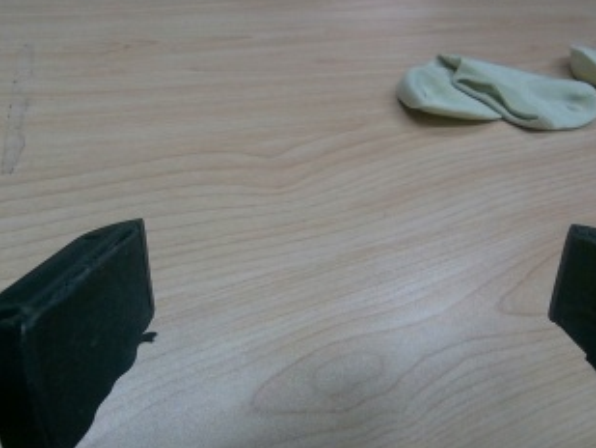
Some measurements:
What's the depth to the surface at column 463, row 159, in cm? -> 22.9cm.
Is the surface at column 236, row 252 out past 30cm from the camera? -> nope
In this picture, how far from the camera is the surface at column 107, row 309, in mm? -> Approximately 74mm.
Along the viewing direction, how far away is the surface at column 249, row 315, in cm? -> About 14.7cm.
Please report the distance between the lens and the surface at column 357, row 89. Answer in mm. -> The surface at column 357, row 89 sits about 281mm away.
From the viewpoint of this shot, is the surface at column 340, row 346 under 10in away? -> yep
